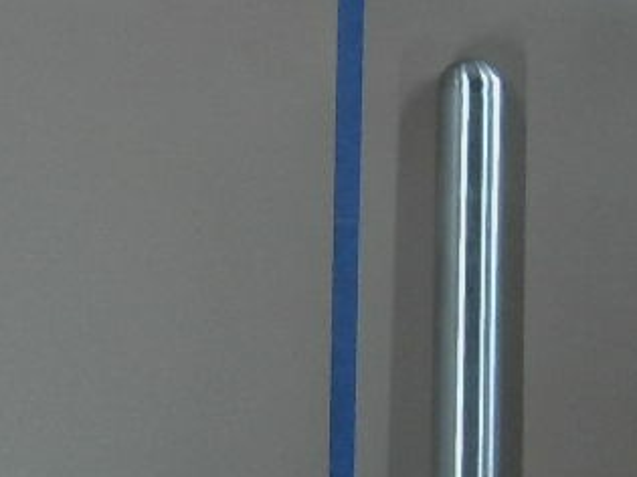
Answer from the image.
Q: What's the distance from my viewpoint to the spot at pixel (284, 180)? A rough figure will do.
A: 35cm
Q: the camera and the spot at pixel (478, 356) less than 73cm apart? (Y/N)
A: Y
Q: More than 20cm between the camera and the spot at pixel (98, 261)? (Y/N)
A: Y
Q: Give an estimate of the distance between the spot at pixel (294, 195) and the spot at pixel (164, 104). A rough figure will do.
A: 6cm
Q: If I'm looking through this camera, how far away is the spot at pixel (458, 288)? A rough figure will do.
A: 35cm
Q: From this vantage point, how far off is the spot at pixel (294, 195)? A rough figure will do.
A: 35cm
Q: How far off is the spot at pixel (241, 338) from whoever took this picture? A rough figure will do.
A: 36cm
